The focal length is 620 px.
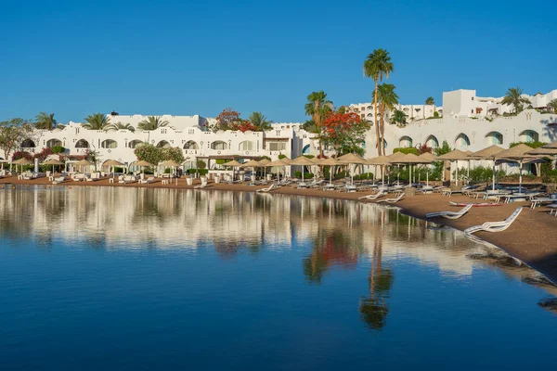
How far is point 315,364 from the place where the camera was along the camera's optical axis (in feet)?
24.7

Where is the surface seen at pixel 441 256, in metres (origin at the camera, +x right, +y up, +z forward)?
(3.98, -1.74, 15.20)

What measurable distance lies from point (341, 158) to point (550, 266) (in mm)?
30981

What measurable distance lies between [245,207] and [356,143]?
33.0m

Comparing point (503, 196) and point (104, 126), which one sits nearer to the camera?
point (503, 196)

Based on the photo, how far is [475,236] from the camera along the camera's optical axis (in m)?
19.0

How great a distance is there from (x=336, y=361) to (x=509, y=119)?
4724 cm

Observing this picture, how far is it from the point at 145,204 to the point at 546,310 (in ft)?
79.4

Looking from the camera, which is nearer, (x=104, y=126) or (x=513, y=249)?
(x=513, y=249)

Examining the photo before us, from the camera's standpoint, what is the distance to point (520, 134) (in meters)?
50.3

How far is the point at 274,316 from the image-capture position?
9523 millimetres

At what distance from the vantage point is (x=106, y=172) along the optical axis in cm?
6531

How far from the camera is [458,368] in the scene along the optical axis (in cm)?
749

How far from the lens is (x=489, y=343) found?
27.7 feet

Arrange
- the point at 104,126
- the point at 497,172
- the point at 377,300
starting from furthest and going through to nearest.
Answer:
the point at 104,126 → the point at 497,172 → the point at 377,300

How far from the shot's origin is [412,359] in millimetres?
7785

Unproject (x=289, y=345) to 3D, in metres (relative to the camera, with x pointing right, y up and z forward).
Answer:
(0.14, -2.12, 8.21)

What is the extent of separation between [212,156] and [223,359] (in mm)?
54305

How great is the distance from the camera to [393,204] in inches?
1309

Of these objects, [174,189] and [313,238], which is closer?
[313,238]

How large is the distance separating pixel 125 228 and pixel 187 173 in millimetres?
46353

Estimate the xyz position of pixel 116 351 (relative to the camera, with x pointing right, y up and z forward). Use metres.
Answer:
(-2.06, -2.12, 7.91)

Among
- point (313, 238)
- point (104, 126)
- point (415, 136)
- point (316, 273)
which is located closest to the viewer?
point (316, 273)
